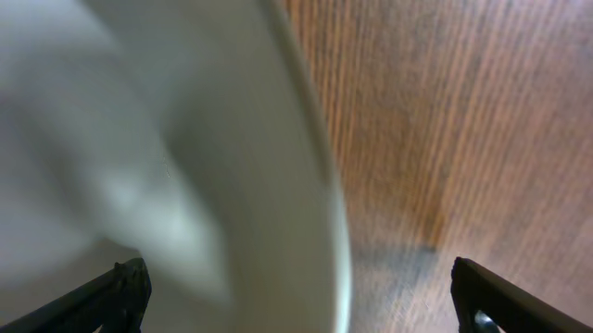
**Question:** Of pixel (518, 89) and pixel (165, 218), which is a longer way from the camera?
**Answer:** pixel (165, 218)

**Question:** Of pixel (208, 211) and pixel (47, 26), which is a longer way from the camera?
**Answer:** pixel (208, 211)

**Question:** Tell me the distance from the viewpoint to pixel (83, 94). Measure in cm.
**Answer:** 8.0 centimeters

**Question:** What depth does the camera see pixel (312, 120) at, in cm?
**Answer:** 8.3 centimeters

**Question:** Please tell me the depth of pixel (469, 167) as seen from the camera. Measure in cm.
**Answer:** 8.8 centimeters

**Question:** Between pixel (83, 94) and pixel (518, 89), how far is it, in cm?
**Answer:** 11.5 centimeters

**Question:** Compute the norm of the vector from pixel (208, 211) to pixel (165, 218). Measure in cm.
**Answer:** 1.5 centimeters

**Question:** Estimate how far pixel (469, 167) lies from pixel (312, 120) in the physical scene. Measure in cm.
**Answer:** 4.9 centimeters

